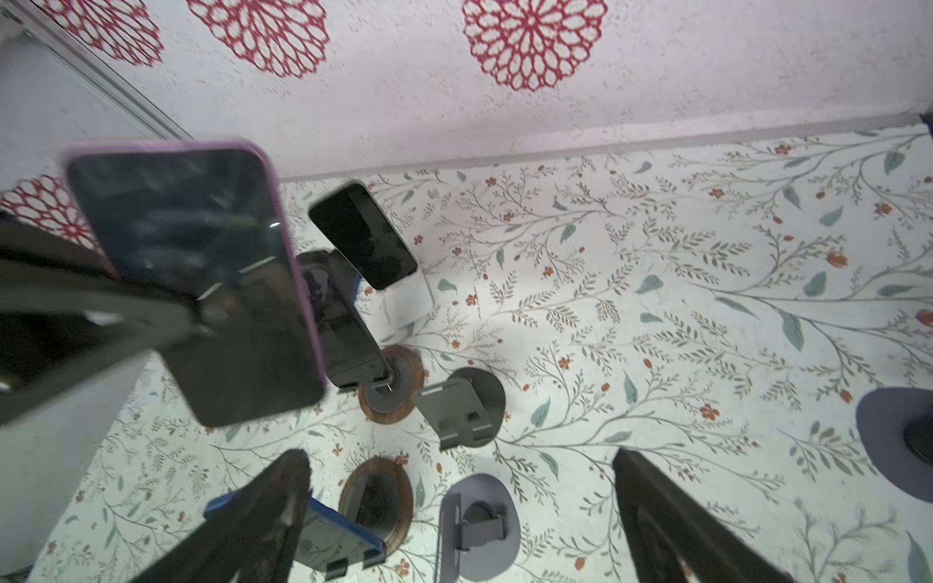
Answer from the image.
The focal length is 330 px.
[request] If the camera panned right, would the phone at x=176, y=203's distance from the centre of the view grow?
[reply] Yes
[request] Coming at the phone from the side nearest the gripper: is that from the left or right in the image?
[reply] Right
